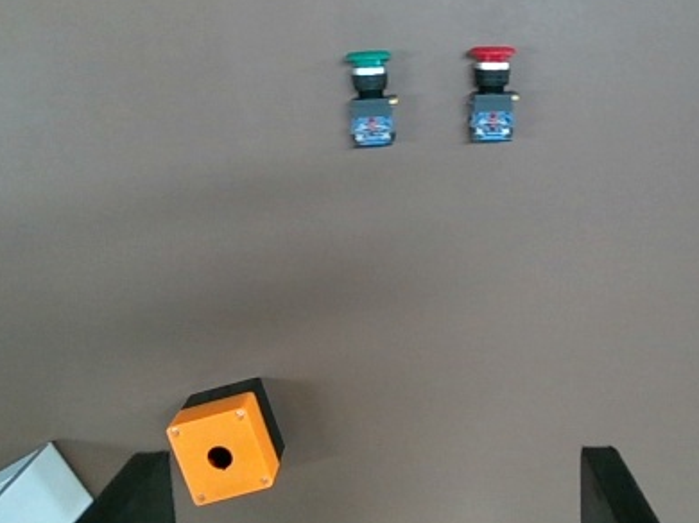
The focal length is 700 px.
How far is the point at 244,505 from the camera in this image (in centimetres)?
71.3

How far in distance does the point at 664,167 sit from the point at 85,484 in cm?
62.5

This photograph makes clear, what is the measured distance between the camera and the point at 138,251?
0.649 meters

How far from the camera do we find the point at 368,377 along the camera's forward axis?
663 mm

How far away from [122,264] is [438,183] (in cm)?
29.5

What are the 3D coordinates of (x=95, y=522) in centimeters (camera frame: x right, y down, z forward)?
(-4.4, 4.6, 13.1)

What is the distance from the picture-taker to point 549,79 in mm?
570

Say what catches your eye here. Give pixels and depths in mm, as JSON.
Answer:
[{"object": "red button", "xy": [490, 97], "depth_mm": 555}]

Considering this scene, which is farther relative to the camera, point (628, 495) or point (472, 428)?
point (472, 428)

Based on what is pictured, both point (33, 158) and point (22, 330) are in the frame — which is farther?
point (22, 330)

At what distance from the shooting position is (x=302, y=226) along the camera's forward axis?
628 millimetres

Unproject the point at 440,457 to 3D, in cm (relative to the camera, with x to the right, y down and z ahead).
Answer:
(8.9, 18.9, 68.0)

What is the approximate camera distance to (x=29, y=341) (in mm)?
684

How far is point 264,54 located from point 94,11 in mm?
147

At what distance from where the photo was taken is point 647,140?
0.575 metres

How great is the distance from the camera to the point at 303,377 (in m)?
0.669

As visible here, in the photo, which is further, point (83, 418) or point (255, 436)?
point (83, 418)

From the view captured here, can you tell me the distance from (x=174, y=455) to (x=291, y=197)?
0.279m
